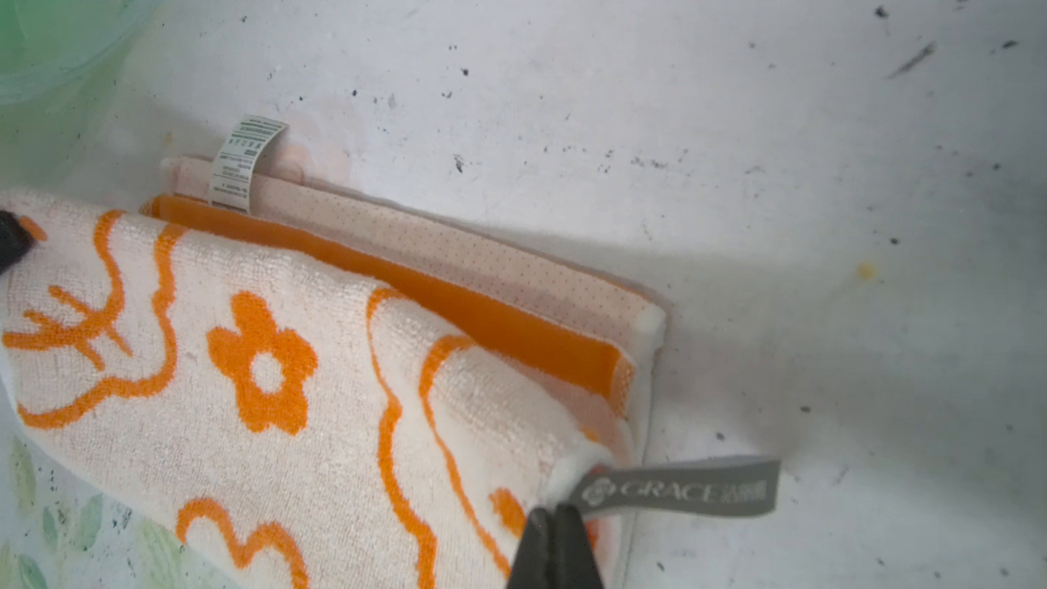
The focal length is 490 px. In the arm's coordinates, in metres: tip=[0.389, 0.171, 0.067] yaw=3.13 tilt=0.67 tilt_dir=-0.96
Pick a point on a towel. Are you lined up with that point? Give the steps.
Towel: pixel (322, 376)
Going straight down, the gripper lands at: (619, 454)
Gap right in the picture ≈ -0.093 m
Gap up in the picture ≈ 0.017 m
Picture right, in the arm's axes = (cos(yaw), sin(yaw)) = (cos(3.13), sin(3.13)) = (-1.000, 0.012)
Picture up, in the arm's axes = (-sin(yaw), cos(yaw)) = (-0.012, -1.000)
Move = gap right · picture right + gap up · picture up = -0.093 · (-1.000, 0.012) + 0.017 · (-0.012, -1.000) = (0.093, -0.018) m
Target = tip + move = (0.389, 0.171) + (0.093, -0.018) = (0.482, 0.153) m
Length of the move = √(0.093² + (-0.018)²) = 0.095 m
Lined up (within 0.02 m)? 0.095 ≥ 0.02, so no
